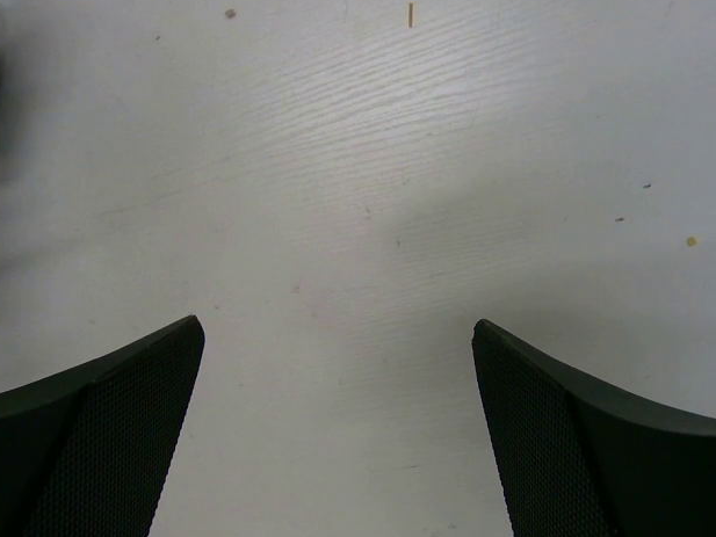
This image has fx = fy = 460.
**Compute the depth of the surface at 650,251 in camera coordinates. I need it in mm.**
Around 258 mm.

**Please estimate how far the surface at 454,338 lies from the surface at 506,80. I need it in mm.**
Around 157 mm.

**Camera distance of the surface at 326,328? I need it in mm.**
Around 315 mm.

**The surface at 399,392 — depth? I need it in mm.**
Around 311 mm.

